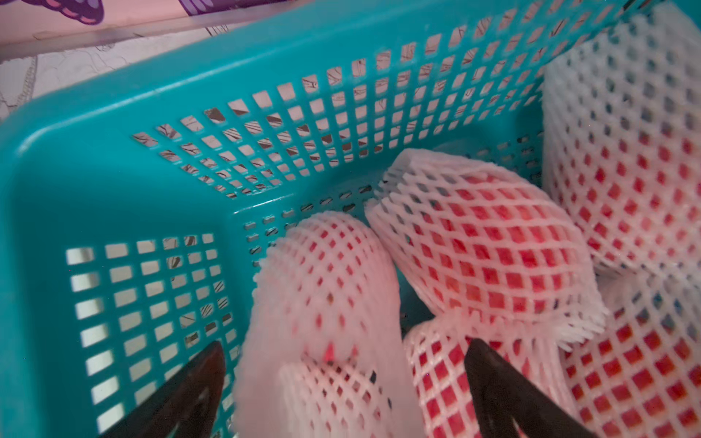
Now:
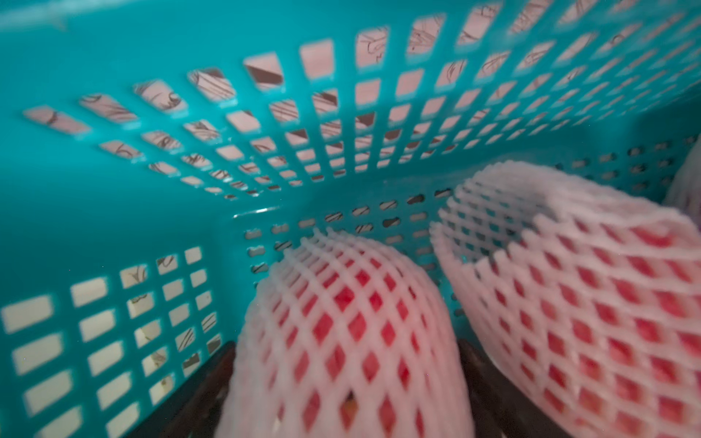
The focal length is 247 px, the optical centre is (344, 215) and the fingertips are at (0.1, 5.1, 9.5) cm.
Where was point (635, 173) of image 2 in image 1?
[526, 154]
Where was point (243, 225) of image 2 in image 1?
[241, 219]
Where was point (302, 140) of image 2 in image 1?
[269, 146]
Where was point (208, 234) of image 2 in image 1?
[218, 225]
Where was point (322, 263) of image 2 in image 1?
[297, 233]
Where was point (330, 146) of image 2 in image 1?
[288, 149]
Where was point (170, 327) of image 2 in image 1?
[197, 299]
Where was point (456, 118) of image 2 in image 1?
[365, 125]
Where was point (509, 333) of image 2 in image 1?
[404, 252]
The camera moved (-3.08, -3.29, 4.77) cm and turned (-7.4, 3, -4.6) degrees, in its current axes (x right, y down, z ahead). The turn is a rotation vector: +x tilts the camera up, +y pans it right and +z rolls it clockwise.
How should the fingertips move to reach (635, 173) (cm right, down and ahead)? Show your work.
In image 1: (526, 154)
Lens distortion: small
With the camera's turn undone = (526, 154) rotated by (7.4, -3, 4.6) degrees = (518, 136)
Disparity in x = 518 − 635 = -117 px
Pixels from centre = 518 − 344 = 174 px
Depth = (focal length × move right − pixels from centre × move ahead) / disparity = (247 × (-3.08) − 174 × 4.77) / (-117) = (-760.76 − 829.98) / (-117) = -1590.74 / (-117) = 13.6 cm
Right of the camera ≈ 16.1 cm
Down from the camera ≈ -2.1 cm
Offset = (right, down, depth) − fingertips = (16.1, -2.1, 13.6) − (0.1, 5.1, 9.5) = (16.0, -7.2, 4.1) cm
Between the fingers? no
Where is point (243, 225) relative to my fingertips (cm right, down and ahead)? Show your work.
In image 1: (241, 219)
Lens distortion: small
With the camera's turn undone = (241, 219) rotated by (7.4, -3, 4.6) degrees = (226, 178)
Disparity in y = 178 − 225 = -47 px
Pixels from centre = 178 − 215 = -37 px
Depth = (focal length × move down − pixels from centre × move ahead) / disparity = (247 × (-3.29) − (-37) × 4.77) / (-47) = (-812.63 − (-176.49)) / (-47) = -636.14 / (-47) = 13.5 cm
Right of the camera = (x − centre x) × depth / focal length = (243 − 344) × 13.5 / 247 = -5.5 cm
Down from the camera = (y − centre y) × depth / focal length = (225 − 215) × 13.5 / 247 = 0.5 cm
Offset = (right, down, depth) − fingertips = (-5.5, 0.5, 13.5) − (0.1, 5.1, 9.5) = (-5.6, -4.6, 4.0) cm
Between the fingers? no
